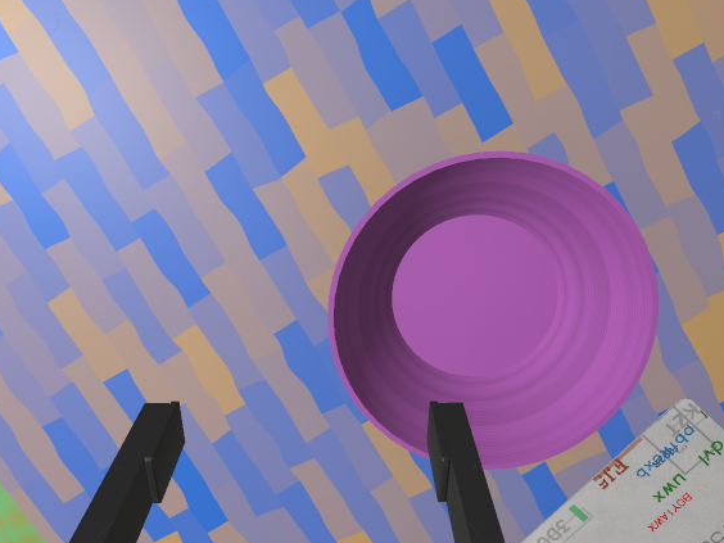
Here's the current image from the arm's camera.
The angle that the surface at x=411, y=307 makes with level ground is 0 deg.
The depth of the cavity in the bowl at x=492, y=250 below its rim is 3 centimetres.
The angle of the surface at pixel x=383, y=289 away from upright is 34 deg.
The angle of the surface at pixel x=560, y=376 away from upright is 32 deg.
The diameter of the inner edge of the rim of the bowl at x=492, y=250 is 9 centimetres.
